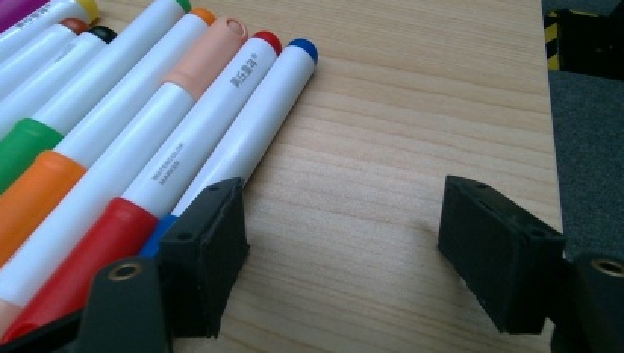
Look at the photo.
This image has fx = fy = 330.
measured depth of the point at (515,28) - 159 millimetres
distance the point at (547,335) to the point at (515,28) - 144 millimetres
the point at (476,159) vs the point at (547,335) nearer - the point at (547,335)
